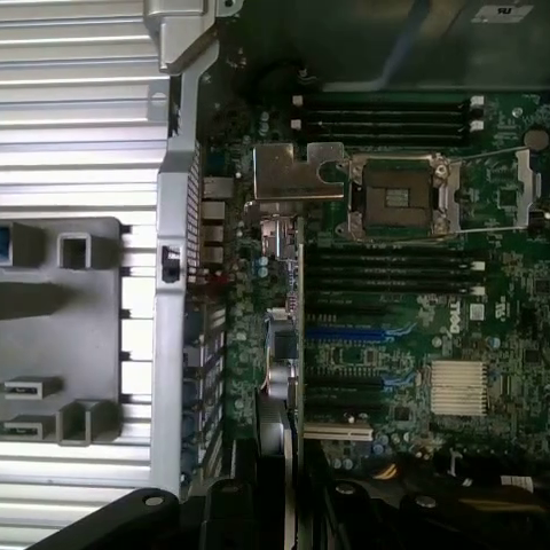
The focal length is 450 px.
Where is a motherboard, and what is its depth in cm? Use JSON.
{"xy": [419, 329], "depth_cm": 37.8}
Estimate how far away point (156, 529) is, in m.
0.092
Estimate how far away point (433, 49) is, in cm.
31.9
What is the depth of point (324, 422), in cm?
38.0
